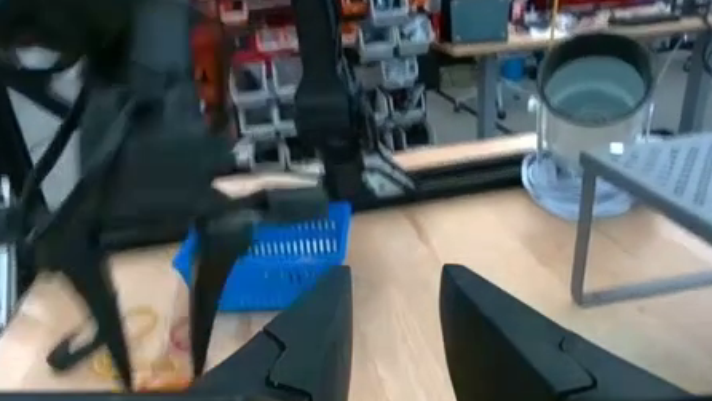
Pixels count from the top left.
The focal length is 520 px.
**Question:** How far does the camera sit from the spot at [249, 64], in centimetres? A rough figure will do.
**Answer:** The camera is 223 centimetres from the spot at [249, 64].

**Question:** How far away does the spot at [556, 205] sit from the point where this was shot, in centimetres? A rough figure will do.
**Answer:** Estimated at 59 centimetres.

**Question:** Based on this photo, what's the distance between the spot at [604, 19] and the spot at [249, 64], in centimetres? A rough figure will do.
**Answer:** Straight line: 170 centimetres.

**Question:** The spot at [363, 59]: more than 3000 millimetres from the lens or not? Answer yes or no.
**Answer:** No

